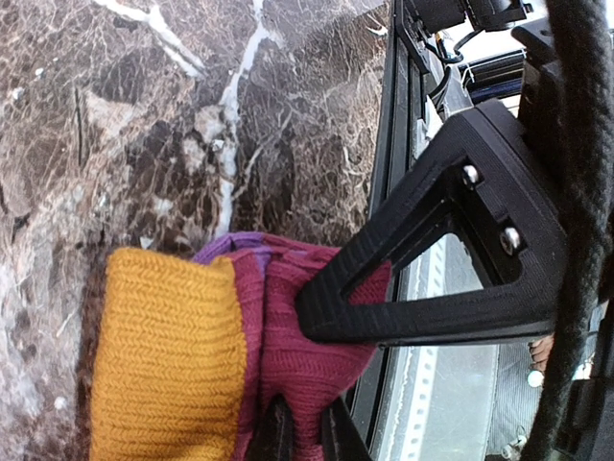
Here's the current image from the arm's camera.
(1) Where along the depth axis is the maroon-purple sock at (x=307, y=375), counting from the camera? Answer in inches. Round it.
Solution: Close to 3 inches.
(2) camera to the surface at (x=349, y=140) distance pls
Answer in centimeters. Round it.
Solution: It's 17 centimeters away.
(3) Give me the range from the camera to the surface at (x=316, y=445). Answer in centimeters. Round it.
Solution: Roughly 7 centimeters from the viewpoint.
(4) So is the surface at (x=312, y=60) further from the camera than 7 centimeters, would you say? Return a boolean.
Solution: True
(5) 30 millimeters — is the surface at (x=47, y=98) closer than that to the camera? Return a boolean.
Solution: False
